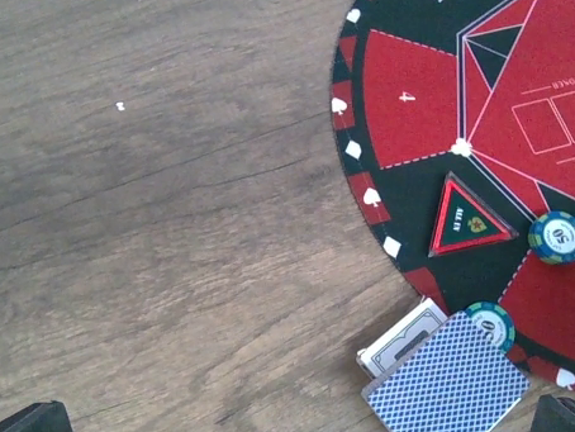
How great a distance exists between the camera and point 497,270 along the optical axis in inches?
14.27

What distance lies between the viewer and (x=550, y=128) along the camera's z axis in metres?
0.409

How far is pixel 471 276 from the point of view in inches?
14.18

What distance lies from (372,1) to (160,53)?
193 mm

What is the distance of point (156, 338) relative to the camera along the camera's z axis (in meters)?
0.339

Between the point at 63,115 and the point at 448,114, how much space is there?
311mm

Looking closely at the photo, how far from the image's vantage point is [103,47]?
42.8 centimetres

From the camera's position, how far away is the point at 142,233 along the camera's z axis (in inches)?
14.47

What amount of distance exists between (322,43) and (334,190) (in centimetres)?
13.9

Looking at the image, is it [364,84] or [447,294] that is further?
[364,84]

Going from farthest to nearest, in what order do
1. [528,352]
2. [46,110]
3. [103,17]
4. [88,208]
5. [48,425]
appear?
[103,17], [46,110], [88,208], [528,352], [48,425]

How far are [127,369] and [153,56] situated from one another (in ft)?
0.837

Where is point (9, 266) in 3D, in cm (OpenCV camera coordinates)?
(-19.9, 3.6, 35.5)

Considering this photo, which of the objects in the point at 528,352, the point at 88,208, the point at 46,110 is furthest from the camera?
the point at 46,110

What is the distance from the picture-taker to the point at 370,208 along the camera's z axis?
37.8 centimetres

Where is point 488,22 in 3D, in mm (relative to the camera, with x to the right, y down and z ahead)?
(180, -173, 449)

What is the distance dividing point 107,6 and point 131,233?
21.3cm

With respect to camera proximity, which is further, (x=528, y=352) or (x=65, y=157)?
(x=65, y=157)

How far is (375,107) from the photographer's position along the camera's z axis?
41.2cm

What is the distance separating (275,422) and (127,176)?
212mm

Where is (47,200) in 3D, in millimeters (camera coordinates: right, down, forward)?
(-179, -11, 375)

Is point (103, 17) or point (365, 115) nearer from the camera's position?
point (365, 115)

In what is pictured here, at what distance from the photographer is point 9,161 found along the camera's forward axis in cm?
38.6
